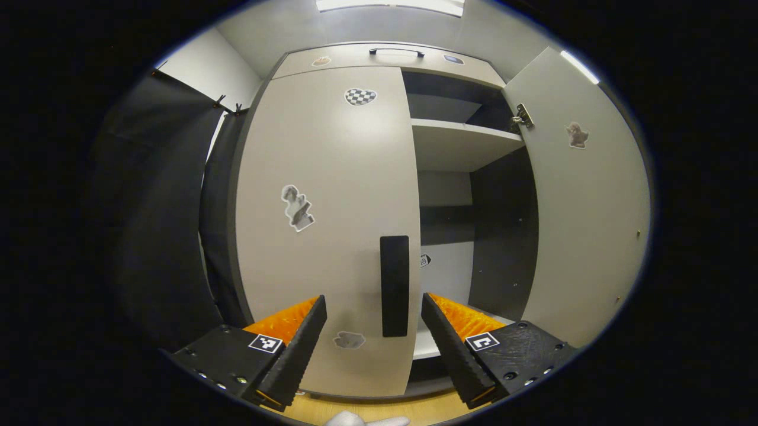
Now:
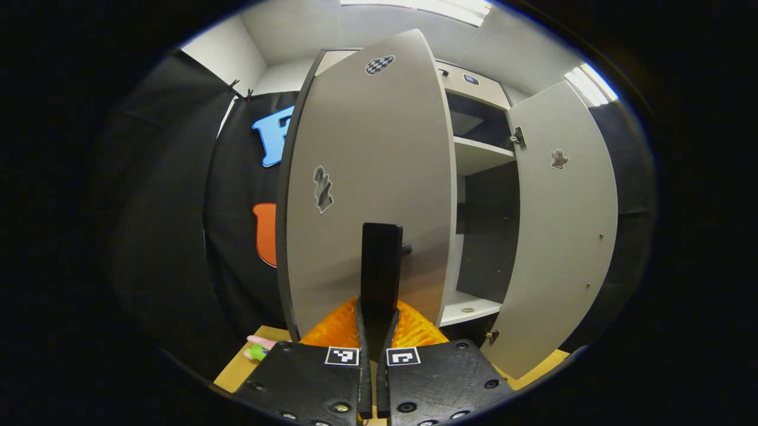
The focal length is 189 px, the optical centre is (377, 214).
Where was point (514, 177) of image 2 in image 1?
[527, 167]
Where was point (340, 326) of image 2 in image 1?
moved
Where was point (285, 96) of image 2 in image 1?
hidden
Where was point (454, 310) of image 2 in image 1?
hidden
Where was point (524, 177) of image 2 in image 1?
[537, 165]
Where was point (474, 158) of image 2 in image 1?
[472, 148]
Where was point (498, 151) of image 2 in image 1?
[503, 135]
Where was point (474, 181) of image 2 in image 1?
[479, 179]
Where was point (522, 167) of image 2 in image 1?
[533, 152]
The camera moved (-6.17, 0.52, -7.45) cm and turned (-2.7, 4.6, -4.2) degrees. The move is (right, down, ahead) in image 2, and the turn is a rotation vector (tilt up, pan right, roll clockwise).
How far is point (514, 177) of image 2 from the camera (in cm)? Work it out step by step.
Same point in image 1: (527, 167)
Lens distortion: too large to triangulate
Depth ≈ 36.2 cm
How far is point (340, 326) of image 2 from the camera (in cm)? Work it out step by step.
Same point in image 1: it moved, so can't triangulate
Depth ≈ 9.2 cm
